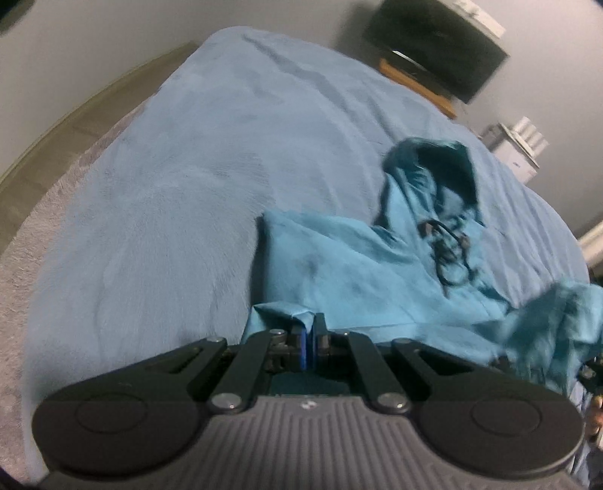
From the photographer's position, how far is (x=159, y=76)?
1.337 meters

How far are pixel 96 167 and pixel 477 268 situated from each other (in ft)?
2.306

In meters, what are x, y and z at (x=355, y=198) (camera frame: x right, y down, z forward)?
(0.072, -0.088, 0.447)

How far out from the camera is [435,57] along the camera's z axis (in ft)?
4.043

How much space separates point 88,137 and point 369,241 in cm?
141.9

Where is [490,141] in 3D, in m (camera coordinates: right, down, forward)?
(1.257, -0.777, 1.550)

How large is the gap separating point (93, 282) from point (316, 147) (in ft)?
1.321

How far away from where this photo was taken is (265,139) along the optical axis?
429mm

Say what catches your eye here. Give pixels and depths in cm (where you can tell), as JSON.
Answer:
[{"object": "cloth", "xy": [558, 324]}, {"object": "black TV", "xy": [437, 45], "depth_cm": 116.7}, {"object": "blue bed", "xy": [189, 181], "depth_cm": 33.1}, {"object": "teal hoodie", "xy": [351, 271]}]

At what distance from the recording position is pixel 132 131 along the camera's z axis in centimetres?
33.9

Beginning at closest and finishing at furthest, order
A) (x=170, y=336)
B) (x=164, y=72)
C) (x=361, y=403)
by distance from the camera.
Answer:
(x=361, y=403) → (x=170, y=336) → (x=164, y=72)

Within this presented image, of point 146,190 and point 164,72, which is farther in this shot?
point 164,72

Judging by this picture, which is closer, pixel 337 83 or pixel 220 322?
pixel 220 322

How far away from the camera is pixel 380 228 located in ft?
1.387

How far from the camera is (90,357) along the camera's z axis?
19.1 cm

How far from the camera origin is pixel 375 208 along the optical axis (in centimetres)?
45.6

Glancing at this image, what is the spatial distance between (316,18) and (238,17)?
21.75 inches

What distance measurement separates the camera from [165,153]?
338mm
